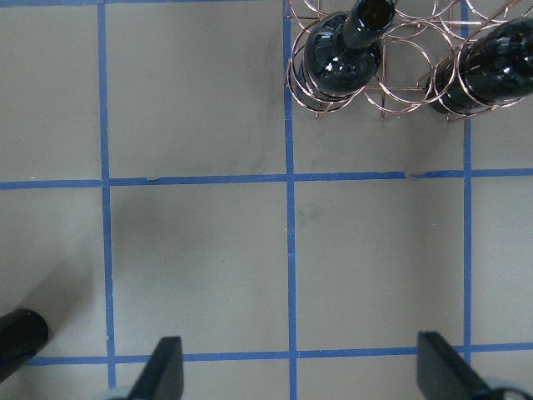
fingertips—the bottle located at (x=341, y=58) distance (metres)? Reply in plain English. The bottle located at (x=341, y=58) is located 0.249m from the end effector's fingertips.
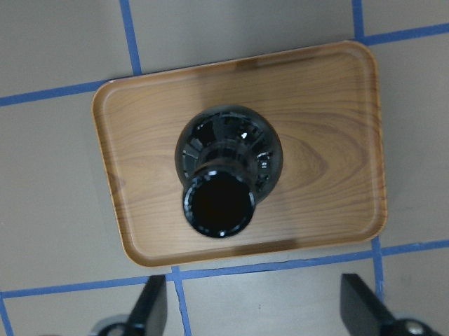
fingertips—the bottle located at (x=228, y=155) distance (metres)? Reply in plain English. The bottle located at (x=228, y=155) is located 0.065m from the end effector's fingertips.
